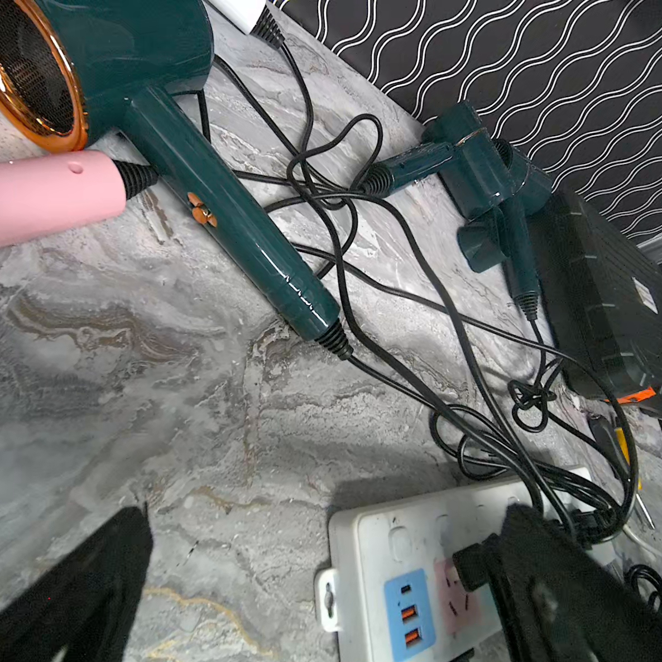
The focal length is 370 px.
What movement along the gripper's own three axes takes its tips to the dark teal blow dryer at pixel (81, 68)?
(A) left by 5 inches; down by 4 inches; forward by 6 inches
(B) left by 5 inches; up by 4 inches; forward by 6 inches
(C) right by 5 inches; up by 4 inches; forward by 6 inches
(D) right by 5 inches; down by 4 inches; forward by 6 inches
B
